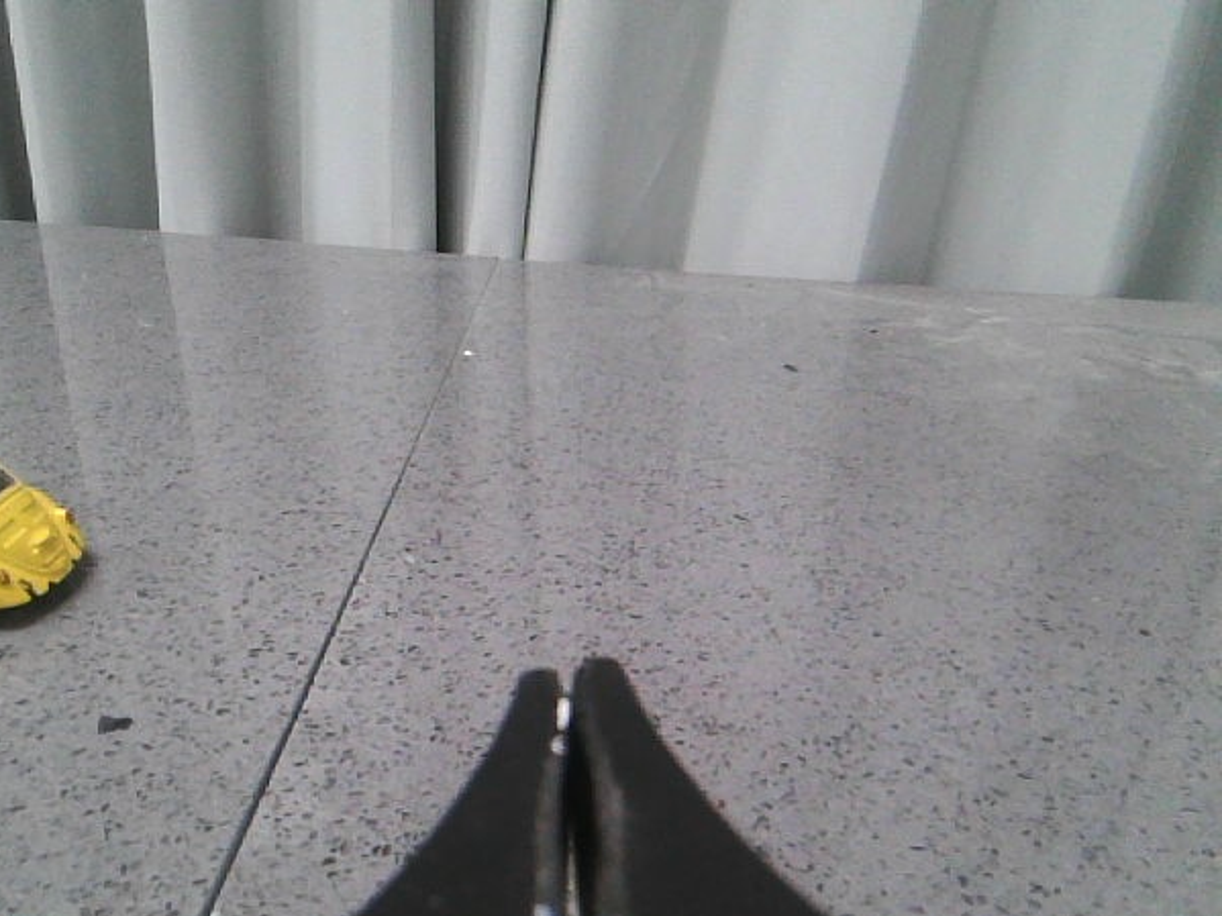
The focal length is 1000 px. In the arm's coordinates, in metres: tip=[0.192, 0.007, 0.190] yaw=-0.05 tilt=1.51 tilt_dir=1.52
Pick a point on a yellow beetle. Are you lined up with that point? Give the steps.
Yellow beetle: pixel (1, 541)
Going straight down, the gripper lands: below the image
Error right in the image ≈ -0.152 m
Error up in the image ≈ 0.144 m
Image right, in the arm's axes = (cos(yaw), sin(yaw)) = (cos(-0.05), sin(-0.05)) = (0.999, -0.050)
Image up, in the arm's axes = (-sin(yaw), cos(yaw)) = (0.050, 0.999)
Move = error right × image right + error up × image up = -0.152 × (0.999, -0.050) + 0.144 × (0.050, 0.999) = (-0.145, 0.151) m
New position = tip + move = (0.192, 0.007) + (-0.145, 0.151) = (0.047, 0.158) m
Distance to move = √((-0.145)² + 0.151²) = 0.209 m
Lined up (within 0.02 m)? 0.209 ≥ 0.02, so no
